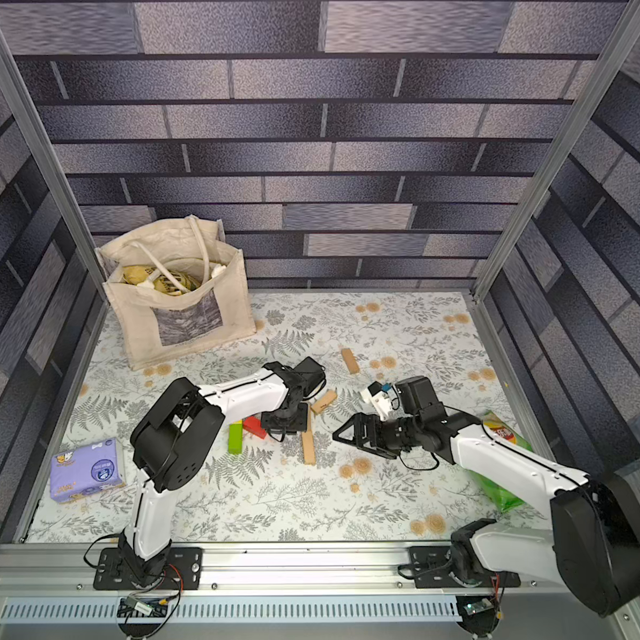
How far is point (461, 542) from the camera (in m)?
0.676
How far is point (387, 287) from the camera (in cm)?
127.4
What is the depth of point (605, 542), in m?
0.422
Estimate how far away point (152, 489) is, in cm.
54.8
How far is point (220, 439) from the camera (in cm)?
92.8
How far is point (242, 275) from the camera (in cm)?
95.5
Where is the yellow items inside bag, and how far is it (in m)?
(134, 275), 0.923 m
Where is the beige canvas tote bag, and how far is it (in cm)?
(175, 287), 91.5 cm
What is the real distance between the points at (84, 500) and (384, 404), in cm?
67.5
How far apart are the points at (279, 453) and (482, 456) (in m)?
0.462
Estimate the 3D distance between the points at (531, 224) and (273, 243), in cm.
69.6
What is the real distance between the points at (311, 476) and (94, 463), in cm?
47.0
